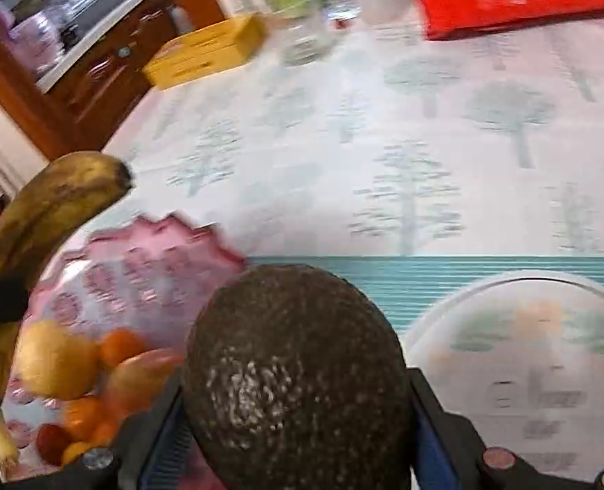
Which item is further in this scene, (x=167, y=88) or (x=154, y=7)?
(x=154, y=7)

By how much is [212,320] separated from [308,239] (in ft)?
0.803

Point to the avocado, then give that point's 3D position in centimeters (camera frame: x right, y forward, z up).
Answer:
[303, 412], at (0.0, 8.3, -3.5)

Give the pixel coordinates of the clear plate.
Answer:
(538,412)

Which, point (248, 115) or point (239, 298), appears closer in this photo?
point (239, 298)

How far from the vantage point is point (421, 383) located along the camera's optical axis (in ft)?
0.345

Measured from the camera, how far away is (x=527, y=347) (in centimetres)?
22.9

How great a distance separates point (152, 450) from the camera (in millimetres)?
78

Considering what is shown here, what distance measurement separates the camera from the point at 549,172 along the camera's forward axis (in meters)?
0.298

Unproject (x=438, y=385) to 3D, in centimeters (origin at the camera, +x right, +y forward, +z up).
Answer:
(8.3, 23.7, -8.4)

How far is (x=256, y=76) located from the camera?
22.04 inches

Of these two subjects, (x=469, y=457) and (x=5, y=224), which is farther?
(x=5, y=224)

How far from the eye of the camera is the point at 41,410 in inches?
11.53

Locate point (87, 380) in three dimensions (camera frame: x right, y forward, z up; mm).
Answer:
(-163, 280, -102)

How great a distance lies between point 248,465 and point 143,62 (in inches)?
71.83

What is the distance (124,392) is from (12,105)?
1.237m

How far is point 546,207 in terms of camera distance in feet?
0.924

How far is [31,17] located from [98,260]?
141.1 cm

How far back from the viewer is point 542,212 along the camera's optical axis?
0.921ft
